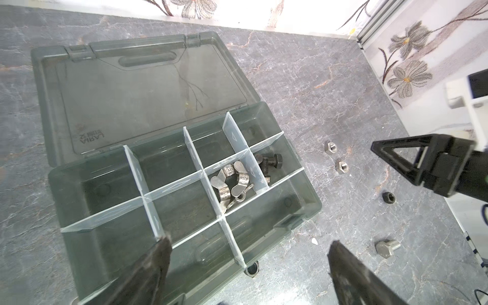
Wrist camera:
To centre the silver bolt seen at (386, 248) in a zoomed-in view, which direction should the view window pan, right or left?
[A] left [B] right
[B] right
Would the black nut seen at (389, 198) mostly fit inside a crop of the image's left half?
[A] no [B] yes
[A] no
If the gripper closed right now aiming at the black nut seen at (389, 198), on which side of the black nut seen at (389, 198), from the camera's view, would the gripper close, right or left?
[A] left [B] right
[A] left
To extend this photo's scene beyond the silver bolt seen at (386, 248), continuing away from the gripper, should I add canvas on the left or right edge?
[A] right [B] left
[A] right
